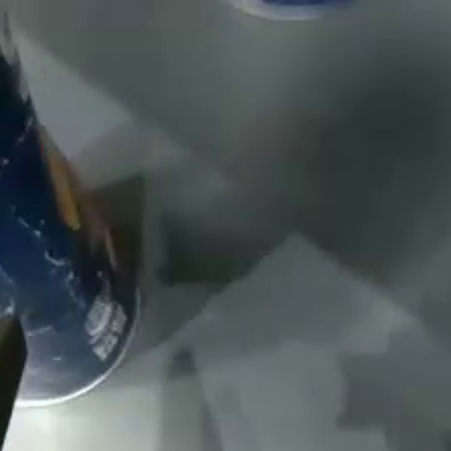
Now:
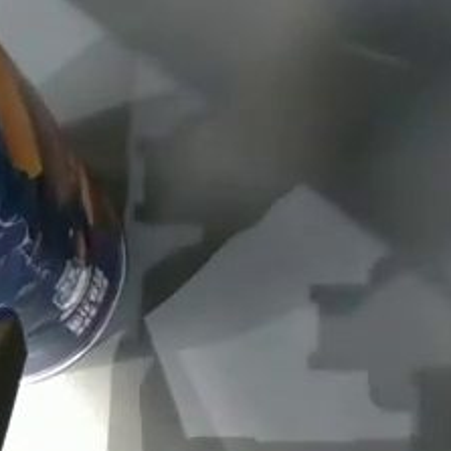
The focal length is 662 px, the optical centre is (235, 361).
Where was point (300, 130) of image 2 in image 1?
[294, 191]
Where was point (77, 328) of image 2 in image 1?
[102, 353]
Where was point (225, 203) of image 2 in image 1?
[230, 253]
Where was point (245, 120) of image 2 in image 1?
[247, 183]
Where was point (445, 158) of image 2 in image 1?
[421, 213]
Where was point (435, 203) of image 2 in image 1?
[413, 251]
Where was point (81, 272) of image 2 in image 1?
[106, 305]
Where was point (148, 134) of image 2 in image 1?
[163, 196]
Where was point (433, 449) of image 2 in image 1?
out of view
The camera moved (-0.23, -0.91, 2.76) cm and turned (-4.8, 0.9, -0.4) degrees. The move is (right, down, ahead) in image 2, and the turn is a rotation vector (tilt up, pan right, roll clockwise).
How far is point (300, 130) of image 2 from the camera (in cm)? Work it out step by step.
Match in image 1: (294, 191)
Lens distortion: small
Without the rotation = (294, 191) rotated by (4.8, -0.9, 0.4) degrees = (286, 131)
Parallax in x = 286 − 300 = -14 px
Pixels from centre = 286 − 235 = 51 px
Depth = (focal length × move right − pixels from centre × move ahead) ÷ parallax = (662 × (-0.23) − 51 × 2.76) ÷ (-14) = (-152.26 − 140.76) ÷ (-14) = -293.02 ÷ (-14) = 20.9 cm
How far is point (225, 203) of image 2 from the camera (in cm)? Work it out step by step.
Match in image 1: (230, 253)
Lens distortion: small
Without the rotation = (230, 253) rotated by (4.8, -0.9, 0.4) degrees = (220, 195)
Parallax in y = 195 − 203 = -8 px, too small to triangulate
Depth by eye ≈ 20.2 cm
